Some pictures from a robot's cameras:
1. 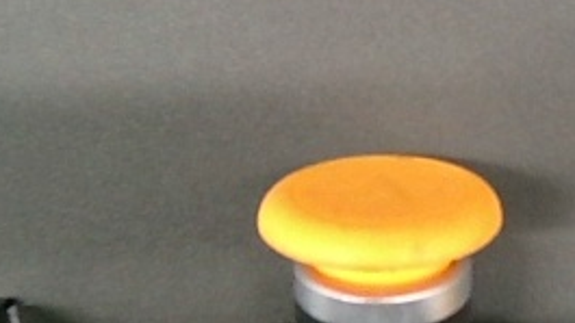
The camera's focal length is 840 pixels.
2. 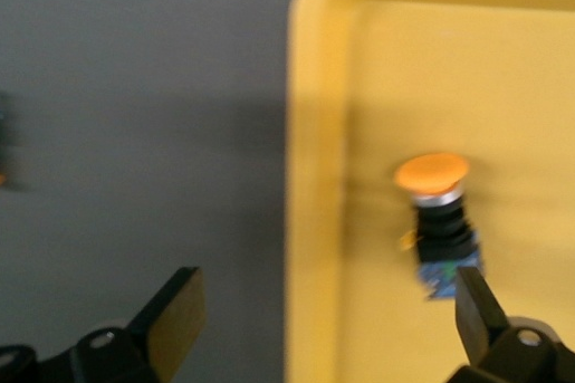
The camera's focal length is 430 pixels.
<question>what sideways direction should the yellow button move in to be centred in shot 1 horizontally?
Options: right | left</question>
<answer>left</answer>
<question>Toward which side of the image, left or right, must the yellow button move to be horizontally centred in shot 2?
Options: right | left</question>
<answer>left</answer>
